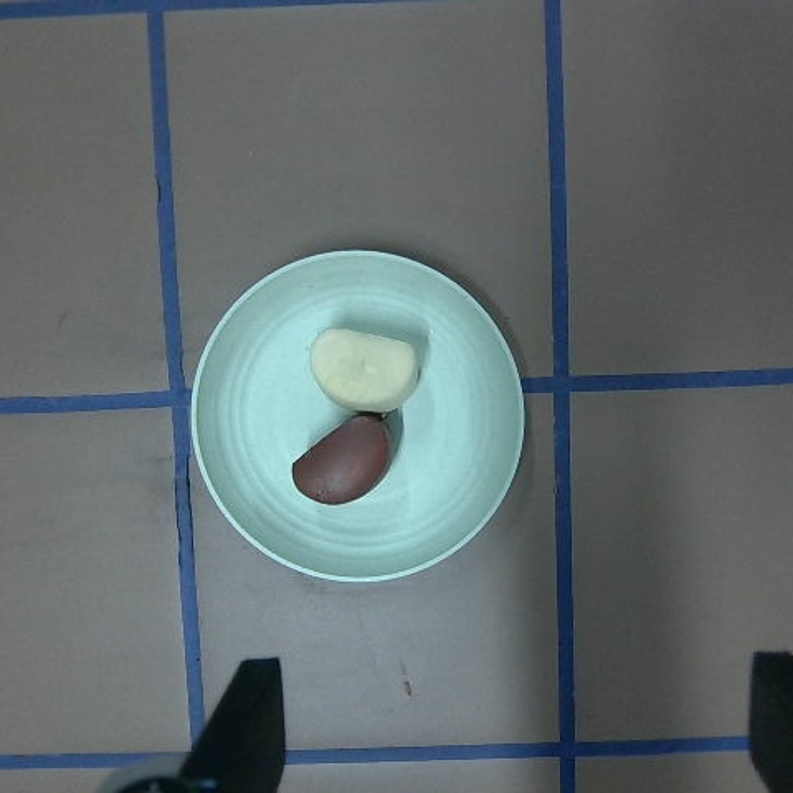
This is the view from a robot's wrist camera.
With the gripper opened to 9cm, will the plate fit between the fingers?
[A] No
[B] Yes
A
